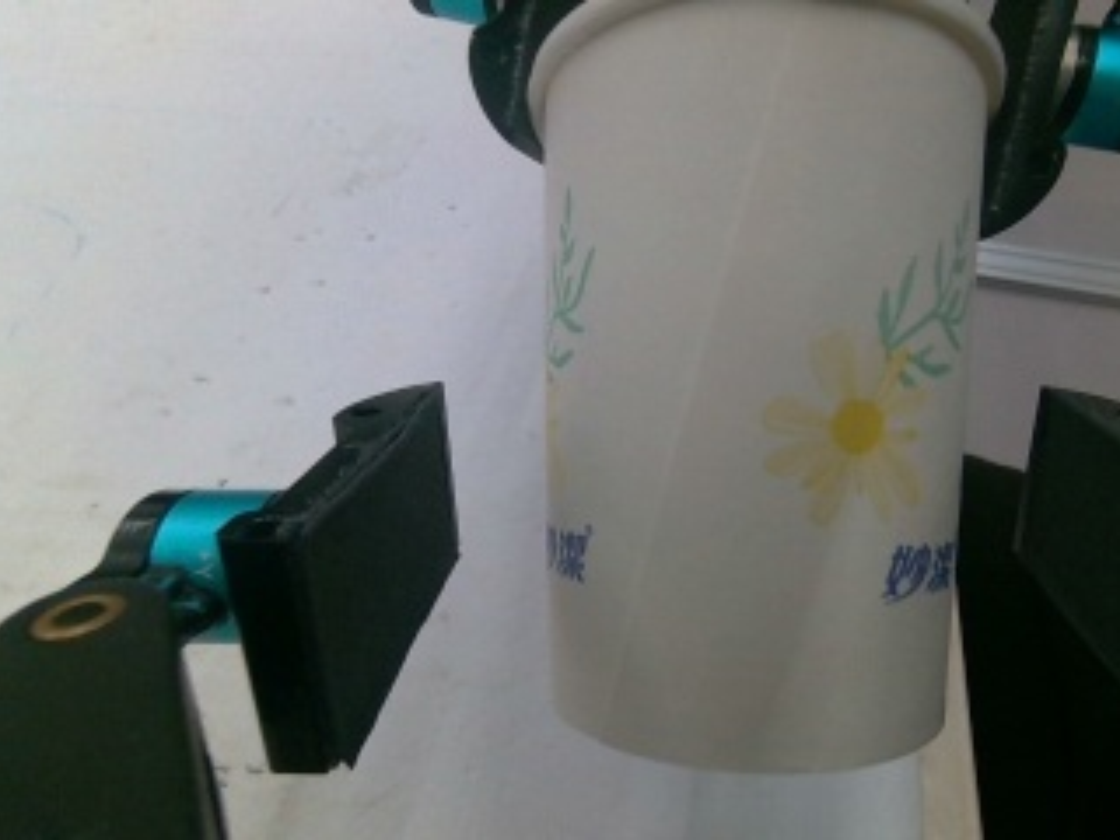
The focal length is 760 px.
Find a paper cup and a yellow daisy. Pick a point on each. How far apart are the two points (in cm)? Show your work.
Paper cup: pixel (757, 127), depth ≈ 7.3 cm
Yellow daisy: pixel (845, 456), depth ≈ 9.0 cm
Difference in the image plane ≈ 3.5 cm
Depth difference = 9.0 - 7.3 = 1.7 cm
Total distance = √(difference in the image plane² + depth difference²) = √(3.5² + 1.7²) = 3.9 cm
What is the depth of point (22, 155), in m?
0.32
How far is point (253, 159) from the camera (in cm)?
32.0
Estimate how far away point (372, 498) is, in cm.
8.3
